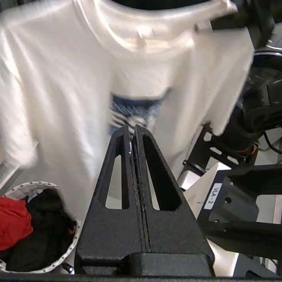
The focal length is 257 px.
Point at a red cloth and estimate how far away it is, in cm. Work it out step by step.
Pixel: (8, 223)
Edge pixels: (7, 248), (12, 199)
Apparent size = √((12 − 7)² + (248 − 199)²) = 49 px
True size ≈ 18.1 cm
Distance from the camera = focal length × true size ÷ apparent size = 257 × 18.1 ÷ 49 = 94.9 cm
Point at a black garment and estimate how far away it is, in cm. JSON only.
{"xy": [45, 231], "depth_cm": 100.4}
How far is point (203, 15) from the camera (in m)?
0.384
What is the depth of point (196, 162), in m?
0.616
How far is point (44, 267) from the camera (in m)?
0.951
